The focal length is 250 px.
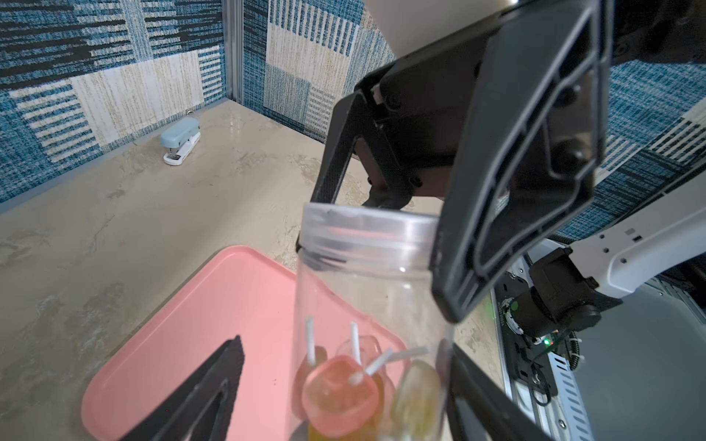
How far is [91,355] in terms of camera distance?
25.3 centimetres

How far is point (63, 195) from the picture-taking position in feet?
1.18

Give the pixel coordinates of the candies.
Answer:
(338, 393)

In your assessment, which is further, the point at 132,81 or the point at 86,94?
the point at 132,81

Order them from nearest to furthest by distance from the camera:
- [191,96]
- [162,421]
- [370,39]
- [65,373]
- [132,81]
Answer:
[162,421] < [65,373] < [132,81] < [370,39] < [191,96]

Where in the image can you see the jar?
[367,305]

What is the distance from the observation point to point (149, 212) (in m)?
0.38

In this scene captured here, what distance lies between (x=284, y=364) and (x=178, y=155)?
0.39 meters

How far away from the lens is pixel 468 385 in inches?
2.90

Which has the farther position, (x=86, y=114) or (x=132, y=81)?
(x=132, y=81)

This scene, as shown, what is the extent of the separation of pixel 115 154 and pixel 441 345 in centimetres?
57.0

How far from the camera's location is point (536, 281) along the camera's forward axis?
370mm

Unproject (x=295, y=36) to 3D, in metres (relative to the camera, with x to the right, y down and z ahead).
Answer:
(-0.106, -0.386, 0.576)

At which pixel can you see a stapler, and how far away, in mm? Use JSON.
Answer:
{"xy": [179, 141], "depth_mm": 436}

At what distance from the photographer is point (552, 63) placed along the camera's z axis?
0.06 metres

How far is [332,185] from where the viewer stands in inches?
4.33

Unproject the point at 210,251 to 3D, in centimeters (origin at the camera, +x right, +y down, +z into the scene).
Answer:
(-19.0, 5.2, 36.1)

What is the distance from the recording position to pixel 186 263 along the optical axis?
1.117ft

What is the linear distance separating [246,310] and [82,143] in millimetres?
399
